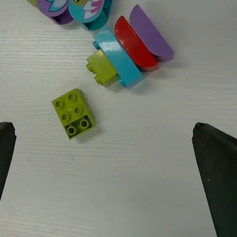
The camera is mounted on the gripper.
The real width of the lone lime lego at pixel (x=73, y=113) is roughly 3 centimeters.
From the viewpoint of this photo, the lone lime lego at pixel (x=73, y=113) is 32 centimeters away.
